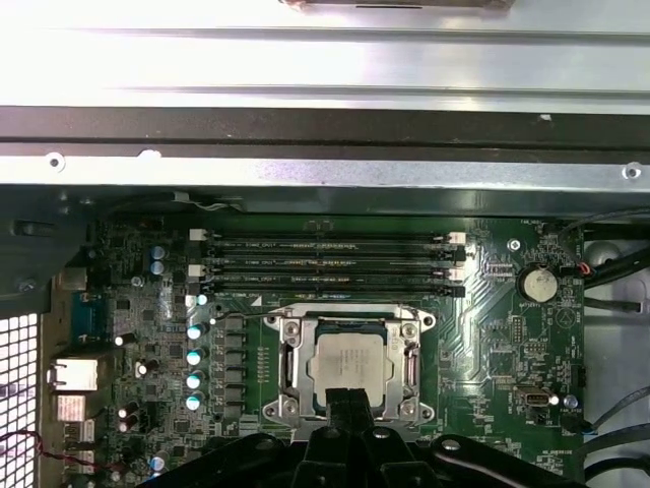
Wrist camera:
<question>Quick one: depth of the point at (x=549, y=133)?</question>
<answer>9.4 centimeters</answer>
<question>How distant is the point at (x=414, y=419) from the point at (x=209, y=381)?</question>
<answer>12.4 centimeters</answer>
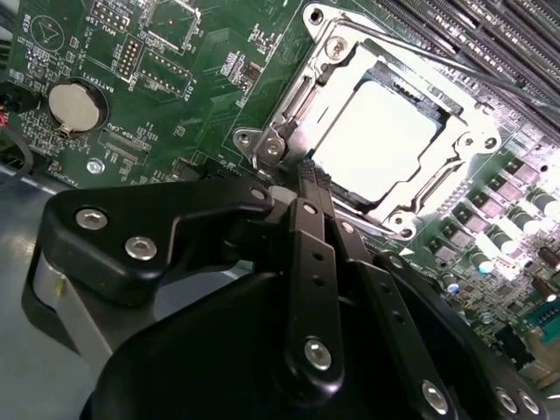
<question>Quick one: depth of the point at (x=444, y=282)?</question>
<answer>18.9 centimeters</answer>
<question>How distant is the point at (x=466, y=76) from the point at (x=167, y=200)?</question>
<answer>12.5 centimeters</answer>
